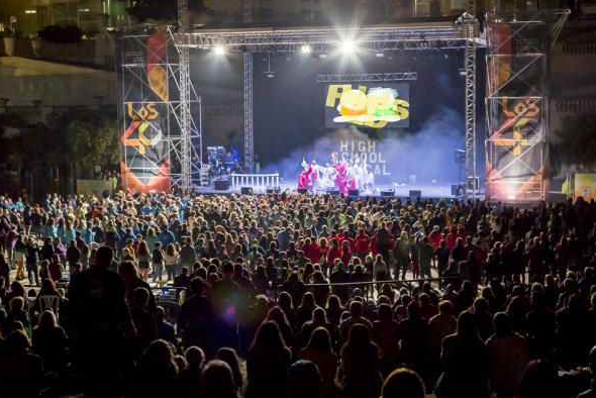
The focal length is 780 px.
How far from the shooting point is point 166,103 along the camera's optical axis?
80.2ft

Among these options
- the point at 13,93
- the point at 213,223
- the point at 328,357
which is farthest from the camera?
the point at 13,93

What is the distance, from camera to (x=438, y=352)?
6469mm

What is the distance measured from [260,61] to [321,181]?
6045 millimetres

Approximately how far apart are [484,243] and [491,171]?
8.55 m

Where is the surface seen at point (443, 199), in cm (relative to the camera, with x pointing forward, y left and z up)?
(1940, -364, -1)

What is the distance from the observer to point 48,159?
29.5m

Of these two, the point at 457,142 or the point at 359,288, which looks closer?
the point at 359,288

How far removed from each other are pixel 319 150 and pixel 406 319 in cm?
2240

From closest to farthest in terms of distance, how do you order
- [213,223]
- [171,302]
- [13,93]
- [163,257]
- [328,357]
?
[328,357] < [171,302] < [163,257] < [213,223] < [13,93]

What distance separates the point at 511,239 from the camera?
45.6 feet

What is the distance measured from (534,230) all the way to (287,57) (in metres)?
16.3

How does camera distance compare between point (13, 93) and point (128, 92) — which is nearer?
point (128, 92)

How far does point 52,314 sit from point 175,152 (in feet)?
63.9

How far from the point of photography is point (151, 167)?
80.7ft

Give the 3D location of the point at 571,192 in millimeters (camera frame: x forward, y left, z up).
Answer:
(21477, -7533, 184)

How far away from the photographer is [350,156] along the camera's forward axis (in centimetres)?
2821

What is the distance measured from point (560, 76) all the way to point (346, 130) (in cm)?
1023

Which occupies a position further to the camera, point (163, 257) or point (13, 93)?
point (13, 93)

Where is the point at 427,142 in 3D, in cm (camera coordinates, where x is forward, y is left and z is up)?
(2708, -453, 196)

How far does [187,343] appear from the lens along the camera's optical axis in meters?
6.47

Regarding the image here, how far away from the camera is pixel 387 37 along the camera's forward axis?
22507 mm

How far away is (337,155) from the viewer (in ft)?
92.8
